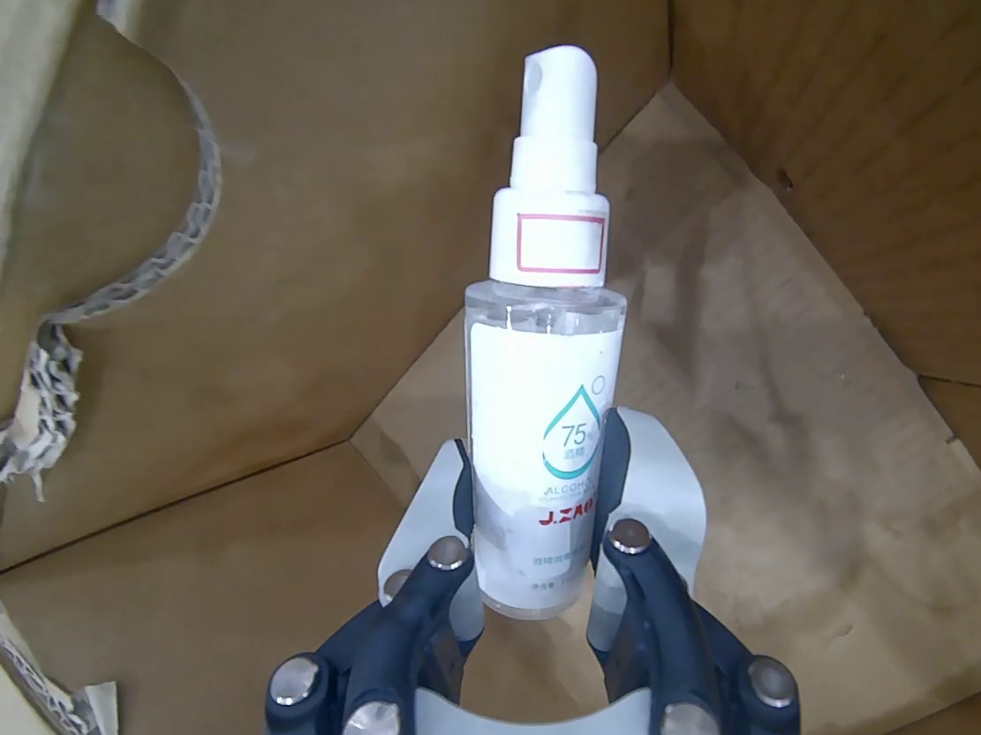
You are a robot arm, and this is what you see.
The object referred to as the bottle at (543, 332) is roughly 5 inches long.
